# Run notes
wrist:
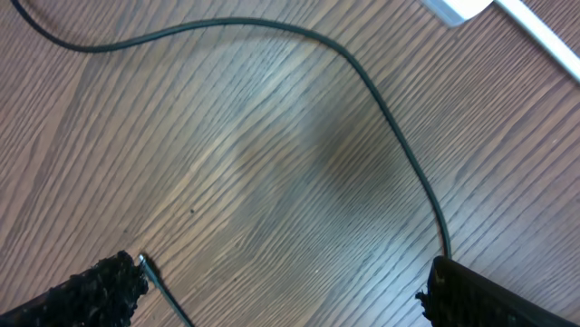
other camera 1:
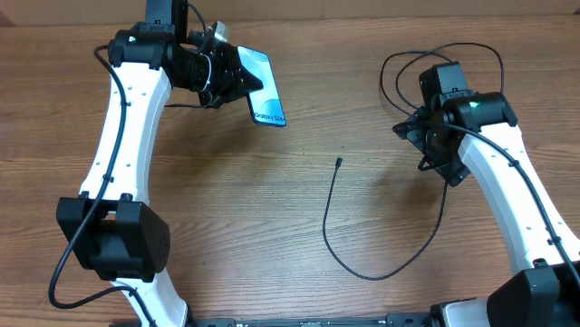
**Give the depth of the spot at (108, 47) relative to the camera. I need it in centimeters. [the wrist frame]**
23.5 cm

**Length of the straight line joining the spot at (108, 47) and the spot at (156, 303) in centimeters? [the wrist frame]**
22.9 cm

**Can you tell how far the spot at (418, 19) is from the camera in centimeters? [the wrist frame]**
21.8 cm

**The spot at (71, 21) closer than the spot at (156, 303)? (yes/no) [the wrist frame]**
yes

